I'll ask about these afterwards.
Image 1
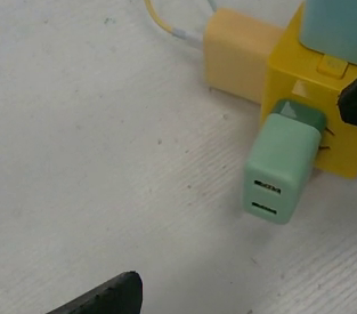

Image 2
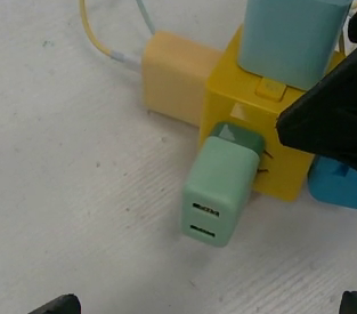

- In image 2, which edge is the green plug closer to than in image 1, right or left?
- left
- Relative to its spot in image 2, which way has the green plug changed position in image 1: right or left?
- right
